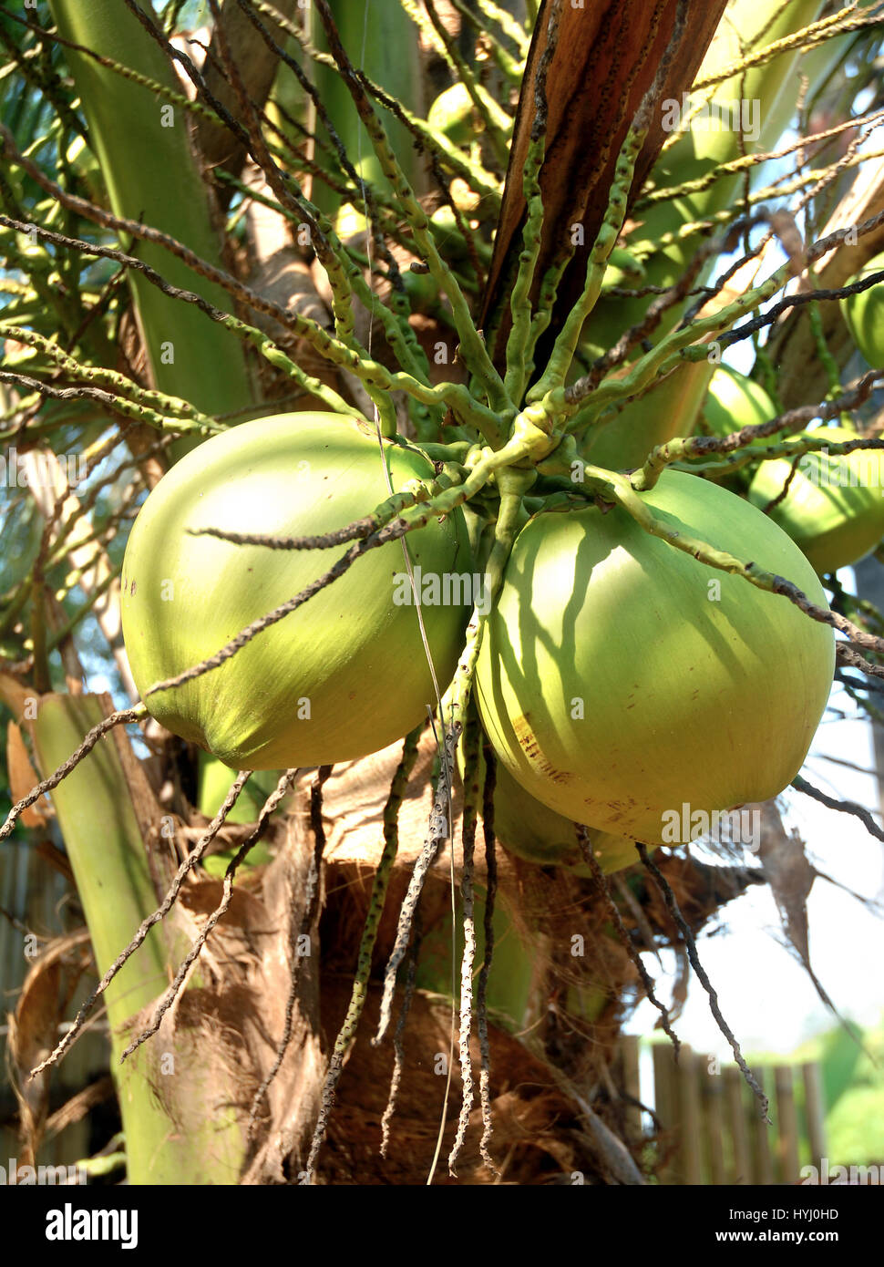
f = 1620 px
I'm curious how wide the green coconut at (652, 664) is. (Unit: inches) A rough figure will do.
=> 7 inches
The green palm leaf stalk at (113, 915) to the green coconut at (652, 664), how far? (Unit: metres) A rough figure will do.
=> 0.58 metres
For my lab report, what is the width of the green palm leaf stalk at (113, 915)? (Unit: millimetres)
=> 62 millimetres
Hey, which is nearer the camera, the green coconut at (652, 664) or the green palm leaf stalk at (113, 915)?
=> the green coconut
